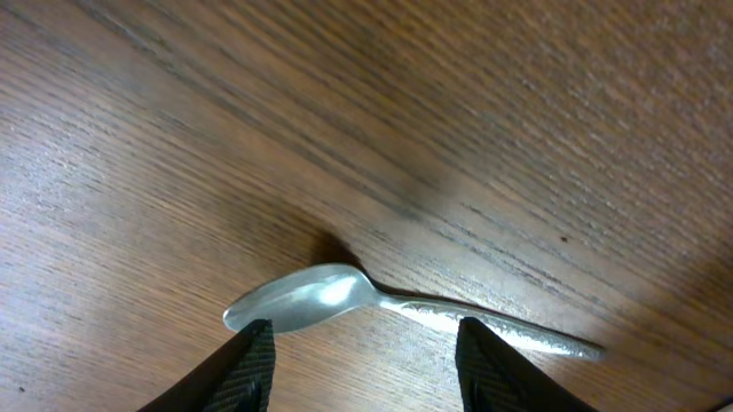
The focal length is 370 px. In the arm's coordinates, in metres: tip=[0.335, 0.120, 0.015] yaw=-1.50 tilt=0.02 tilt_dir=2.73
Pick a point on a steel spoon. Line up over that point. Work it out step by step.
Steel spoon: at (318, 292)
Where the gripper would land: (366, 278)
Gap right in the image: about -0.015 m
Gap up in the image: about -0.004 m
Image right, in the arm's axes = (cos(yaw), sin(yaw)) = (cos(-1.50), sin(-1.50)) = (0.071, -0.997)
Image up, in the arm's axes = (-sin(yaw), cos(yaw)) = (0.997, 0.071)
Move = gap right * image right + gap up * image up = -0.015 * (0.071, -0.997) + (-0.004) * (0.997, 0.071) = (-0.005, 0.015) m
Goal = tip + move = (0.335, 0.120) + (-0.005, 0.015) = (0.330, 0.135) m
Length of the move = sqrt((-0.005)^2 + 0.015^2) = 0.016 m
Lined up before the move (within 0.02 m)? 0.016 < 0.02, so yes
